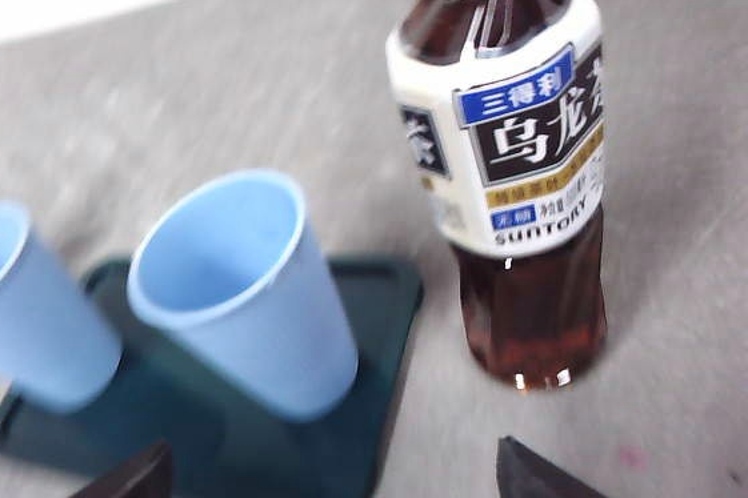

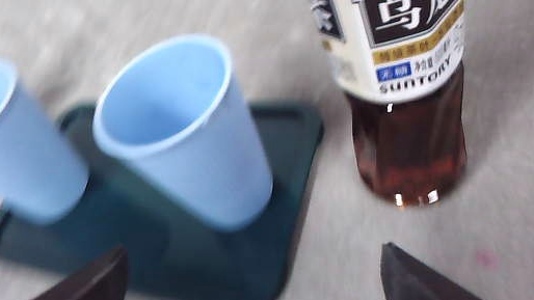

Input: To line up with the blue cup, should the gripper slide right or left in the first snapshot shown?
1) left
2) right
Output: 1)
